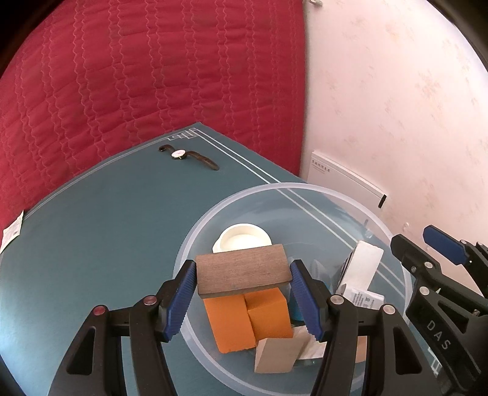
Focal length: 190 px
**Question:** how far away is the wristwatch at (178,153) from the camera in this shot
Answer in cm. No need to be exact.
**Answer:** Looks like 35 centimetres.

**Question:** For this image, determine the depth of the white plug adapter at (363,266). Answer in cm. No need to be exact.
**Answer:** 15 centimetres or so.

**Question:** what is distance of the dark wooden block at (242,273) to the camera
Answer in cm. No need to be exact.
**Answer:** 11 centimetres from the camera.

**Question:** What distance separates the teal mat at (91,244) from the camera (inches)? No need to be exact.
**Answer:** I'd say 8 inches.

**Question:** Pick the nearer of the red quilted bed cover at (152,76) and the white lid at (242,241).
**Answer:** I'd say the white lid.

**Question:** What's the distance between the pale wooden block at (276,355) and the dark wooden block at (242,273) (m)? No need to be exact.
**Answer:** It comes to 0.07 metres.

